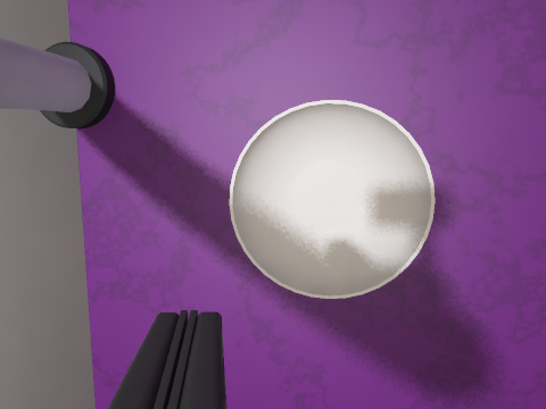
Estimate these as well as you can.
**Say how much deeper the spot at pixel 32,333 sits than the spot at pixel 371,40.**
Approximately 30.6 centimeters

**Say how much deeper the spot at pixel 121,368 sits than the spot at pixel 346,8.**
Approximately 9.0 centimeters

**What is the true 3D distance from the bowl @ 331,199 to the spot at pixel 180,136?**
Approximately 17.3 centimeters

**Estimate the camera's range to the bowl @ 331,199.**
Approximately 42.1 centimeters

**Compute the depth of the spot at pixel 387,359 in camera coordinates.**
Approximately 44.3 centimeters

